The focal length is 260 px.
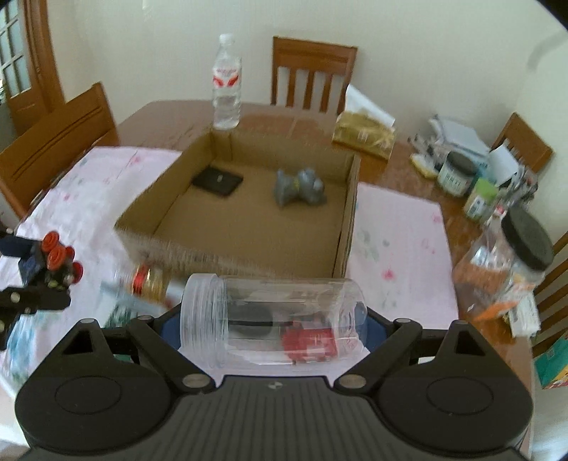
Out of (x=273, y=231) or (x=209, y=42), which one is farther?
(x=209, y=42)

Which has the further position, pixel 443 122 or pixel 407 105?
pixel 407 105

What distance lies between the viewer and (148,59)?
3.614ft

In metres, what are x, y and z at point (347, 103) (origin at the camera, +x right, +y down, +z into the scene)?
(0.157, -0.302, 0.499)

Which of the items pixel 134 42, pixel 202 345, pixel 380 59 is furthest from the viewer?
pixel 134 42

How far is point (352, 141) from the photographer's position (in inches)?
20.36

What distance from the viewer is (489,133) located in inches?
39.46

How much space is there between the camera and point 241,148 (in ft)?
1.38

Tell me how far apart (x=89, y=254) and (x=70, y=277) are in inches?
8.73

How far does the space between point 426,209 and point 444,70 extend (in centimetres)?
104.5

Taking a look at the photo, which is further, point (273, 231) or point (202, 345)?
point (273, 231)

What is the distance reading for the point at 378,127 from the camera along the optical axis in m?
0.48

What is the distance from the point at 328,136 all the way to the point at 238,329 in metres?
0.54

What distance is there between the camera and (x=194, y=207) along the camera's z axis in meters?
0.37

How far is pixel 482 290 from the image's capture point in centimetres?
26.9

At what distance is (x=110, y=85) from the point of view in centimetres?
124.2

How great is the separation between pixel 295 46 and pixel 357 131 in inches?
31.57

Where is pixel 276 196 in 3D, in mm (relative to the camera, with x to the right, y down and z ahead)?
(2, -68, 378)

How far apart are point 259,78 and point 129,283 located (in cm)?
124.5

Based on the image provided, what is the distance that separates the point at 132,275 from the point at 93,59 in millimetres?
1788

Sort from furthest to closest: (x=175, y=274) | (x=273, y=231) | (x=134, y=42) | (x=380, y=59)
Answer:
(x=134, y=42)
(x=380, y=59)
(x=273, y=231)
(x=175, y=274)

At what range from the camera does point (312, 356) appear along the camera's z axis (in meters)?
0.11

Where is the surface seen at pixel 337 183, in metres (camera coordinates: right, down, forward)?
(0.102, -0.099, 0.421)
